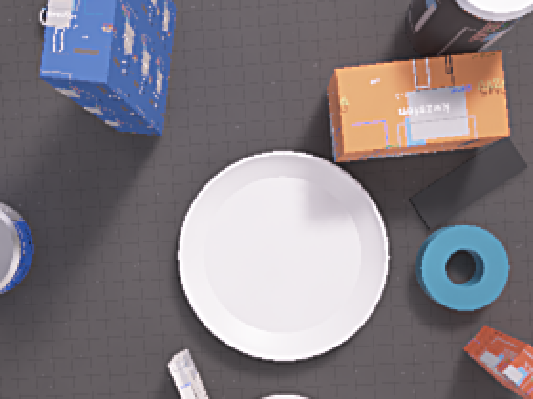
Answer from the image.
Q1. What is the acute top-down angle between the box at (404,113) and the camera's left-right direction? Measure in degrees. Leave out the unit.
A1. 6

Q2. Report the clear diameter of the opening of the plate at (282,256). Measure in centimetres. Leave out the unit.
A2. 17.3

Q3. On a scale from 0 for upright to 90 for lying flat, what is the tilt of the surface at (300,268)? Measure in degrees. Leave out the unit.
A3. 90

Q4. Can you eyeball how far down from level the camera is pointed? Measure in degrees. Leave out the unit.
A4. 87

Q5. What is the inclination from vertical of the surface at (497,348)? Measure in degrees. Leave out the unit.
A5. 0

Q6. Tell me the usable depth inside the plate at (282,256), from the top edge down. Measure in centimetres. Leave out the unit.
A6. 1.3

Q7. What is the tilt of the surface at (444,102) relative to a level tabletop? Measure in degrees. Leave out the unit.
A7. 0

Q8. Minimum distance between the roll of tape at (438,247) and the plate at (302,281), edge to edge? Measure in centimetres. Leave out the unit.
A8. 2.8

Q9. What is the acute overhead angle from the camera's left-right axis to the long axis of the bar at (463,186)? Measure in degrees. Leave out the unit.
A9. 33

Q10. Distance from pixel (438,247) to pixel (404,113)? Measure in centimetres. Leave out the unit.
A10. 11.7

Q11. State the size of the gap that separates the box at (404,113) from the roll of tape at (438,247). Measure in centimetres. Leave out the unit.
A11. 6.5

